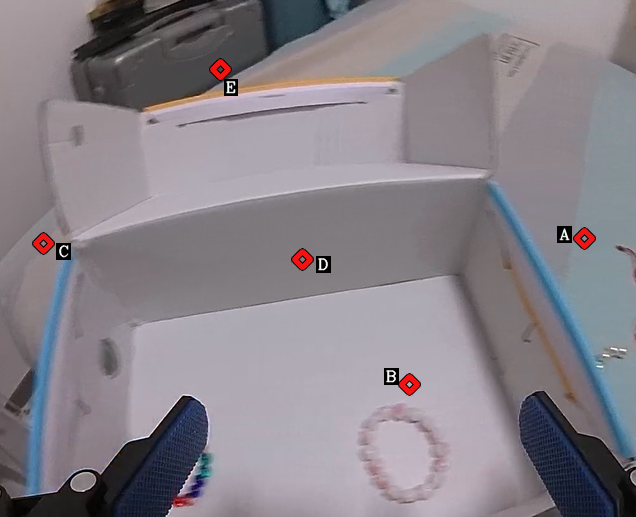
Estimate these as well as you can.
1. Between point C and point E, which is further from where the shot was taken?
point E
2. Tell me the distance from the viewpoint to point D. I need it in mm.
319
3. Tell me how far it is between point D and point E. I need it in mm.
718
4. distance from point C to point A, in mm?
715
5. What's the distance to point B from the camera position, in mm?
294
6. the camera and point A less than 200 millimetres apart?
no
